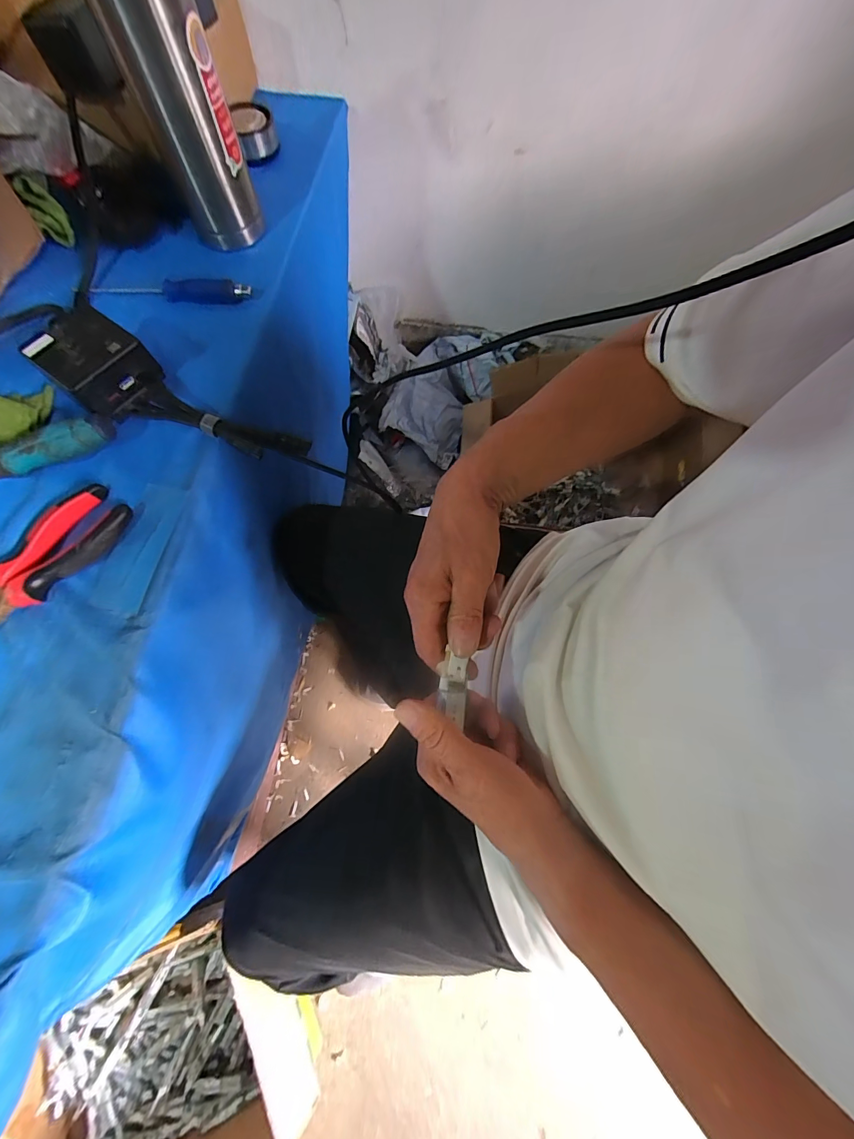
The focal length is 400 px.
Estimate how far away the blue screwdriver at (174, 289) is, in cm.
42.2
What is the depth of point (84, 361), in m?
0.34
